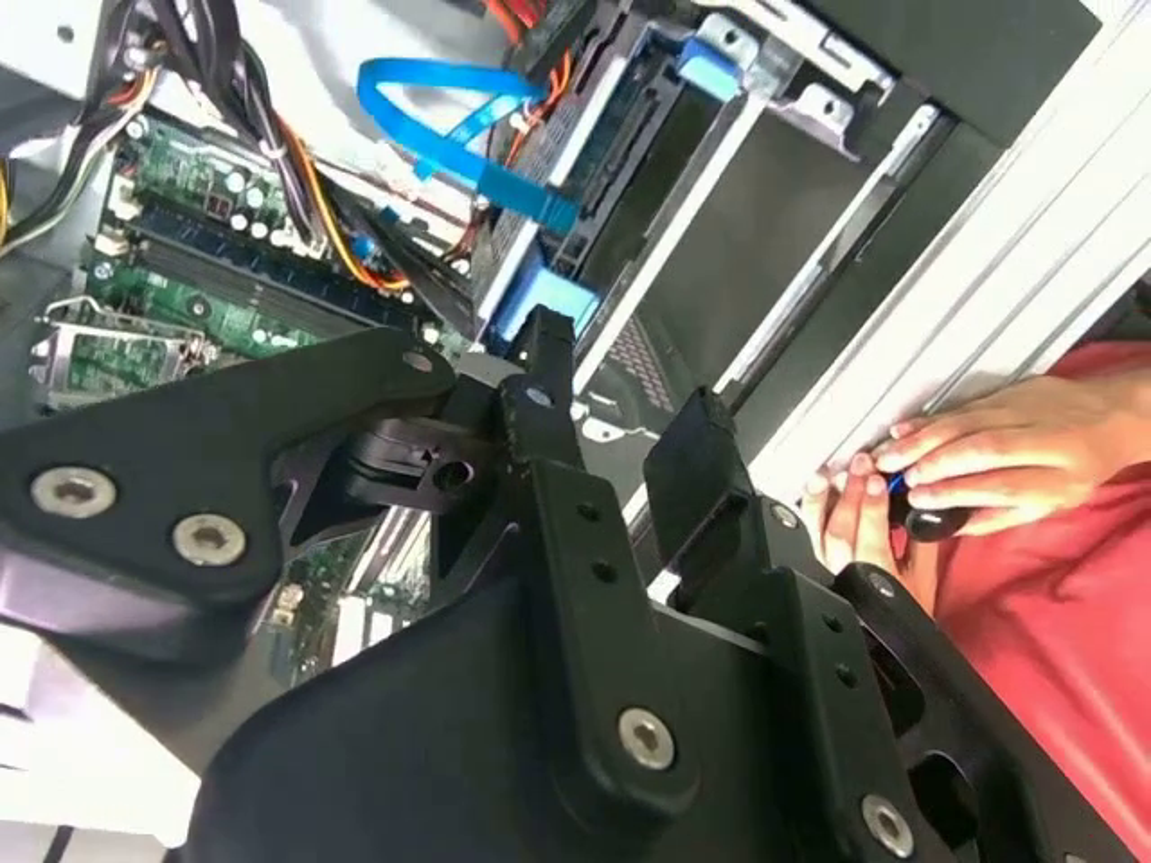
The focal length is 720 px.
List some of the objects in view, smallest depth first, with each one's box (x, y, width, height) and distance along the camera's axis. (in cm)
- black cable bundle: [5, 108, 115, 142]; 29.5 cm
- green circuit board: [119, 119, 171, 118]; 32.0 cm
- green circuit board: [86, 255, 234, 105]; 36.6 cm
- green circuit board: [284, 530, 86, 153]; 45.9 cm

